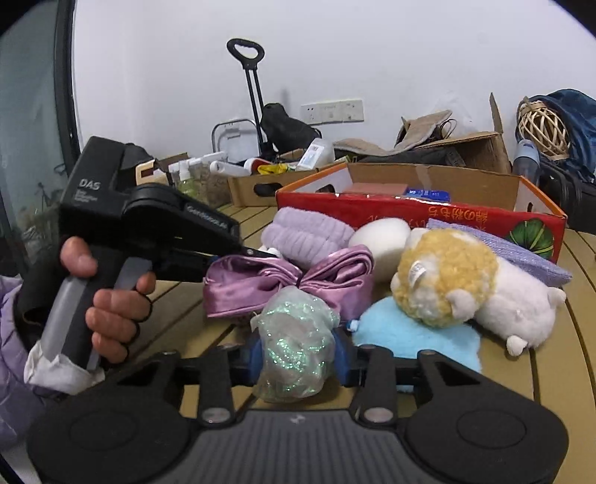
Prompt: What depth would a depth sensor at the camera report for the glittery translucent soft ball located at [294, 348]?
Response: Around 0.118 meters.

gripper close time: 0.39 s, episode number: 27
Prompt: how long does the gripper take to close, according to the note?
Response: 0.39 s

Prompt: Estimate the distance from the camera to the point located at [382, 240].
Response: It's roughly 0.205 meters from the lens.

Prompt: What is the distance between the point located at [382, 240] and the spot at [101, 191], measured point to point?
Response: ~0.204 meters

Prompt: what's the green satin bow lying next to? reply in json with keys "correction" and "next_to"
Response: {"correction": "the satin bow is purple, not green", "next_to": "a rolled-up lavender cloth and a glittery translucent ball"}

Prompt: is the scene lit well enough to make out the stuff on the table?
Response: yes, the light is even and the things on the table are easy to make out.

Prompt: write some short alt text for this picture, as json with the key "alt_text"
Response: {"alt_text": "a hand holding a black gripper device beside soft toys and a satin bow on a slatted table, with open boxes behind"}

